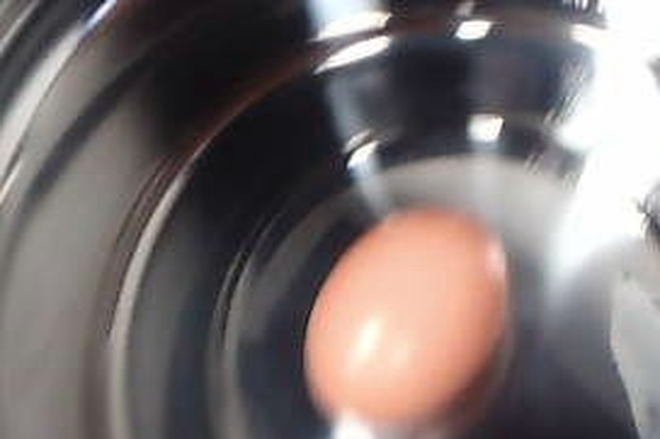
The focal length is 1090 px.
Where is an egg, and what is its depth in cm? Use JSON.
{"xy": [408, 316], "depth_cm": 25.5}
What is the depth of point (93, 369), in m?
0.270
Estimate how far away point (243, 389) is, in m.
0.306
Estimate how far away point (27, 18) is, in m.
0.252
